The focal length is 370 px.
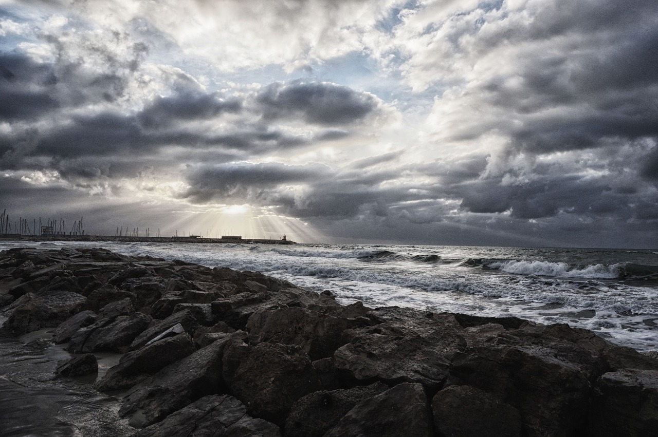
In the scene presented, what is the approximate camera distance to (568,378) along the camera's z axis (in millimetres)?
3137

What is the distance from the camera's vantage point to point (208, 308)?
637cm

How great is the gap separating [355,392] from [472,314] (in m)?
7.61

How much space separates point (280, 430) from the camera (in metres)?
3.17

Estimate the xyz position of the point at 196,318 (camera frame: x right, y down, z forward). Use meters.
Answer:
(-2.17, 1.63, 6.00)

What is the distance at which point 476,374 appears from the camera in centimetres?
345

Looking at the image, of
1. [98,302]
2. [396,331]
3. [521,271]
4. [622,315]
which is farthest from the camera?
[521,271]

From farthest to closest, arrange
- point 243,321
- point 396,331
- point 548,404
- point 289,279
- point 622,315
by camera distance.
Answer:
point 289,279 > point 622,315 > point 243,321 > point 396,331 > point 548,404

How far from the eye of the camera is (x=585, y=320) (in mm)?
9523

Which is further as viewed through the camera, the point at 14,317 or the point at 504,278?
the point at 504,278

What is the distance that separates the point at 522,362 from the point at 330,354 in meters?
2.24

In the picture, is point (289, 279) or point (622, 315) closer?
point (622, 315)

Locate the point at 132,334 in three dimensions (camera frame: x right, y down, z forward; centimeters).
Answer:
(-304, 179, 570)

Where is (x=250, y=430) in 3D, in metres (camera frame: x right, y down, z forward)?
(-0.65, 1.74, 3.01)

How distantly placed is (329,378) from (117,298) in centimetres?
584

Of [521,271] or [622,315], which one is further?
[521,271]

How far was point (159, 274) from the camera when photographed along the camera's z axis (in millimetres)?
11875

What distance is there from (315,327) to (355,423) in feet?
6.69

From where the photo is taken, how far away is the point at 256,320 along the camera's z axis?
5.72 metres

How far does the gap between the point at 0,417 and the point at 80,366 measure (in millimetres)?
1232

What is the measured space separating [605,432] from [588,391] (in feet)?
1.01

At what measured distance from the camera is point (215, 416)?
10.6 ft

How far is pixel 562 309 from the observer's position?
10891mm
